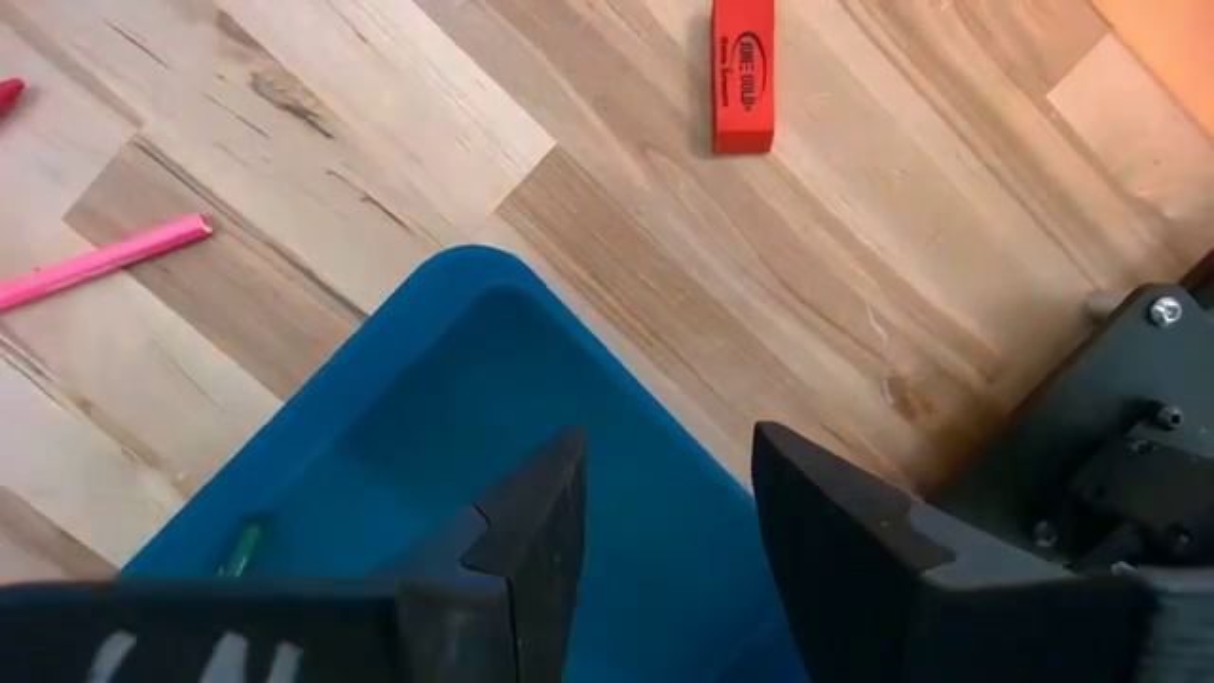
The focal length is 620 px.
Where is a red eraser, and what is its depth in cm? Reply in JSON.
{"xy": [740, 124], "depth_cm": 20.4}
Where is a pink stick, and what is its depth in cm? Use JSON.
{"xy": [23, 291], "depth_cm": 20.2}
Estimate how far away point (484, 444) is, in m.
0.222
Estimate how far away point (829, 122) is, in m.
0.213
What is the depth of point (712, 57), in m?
0.206
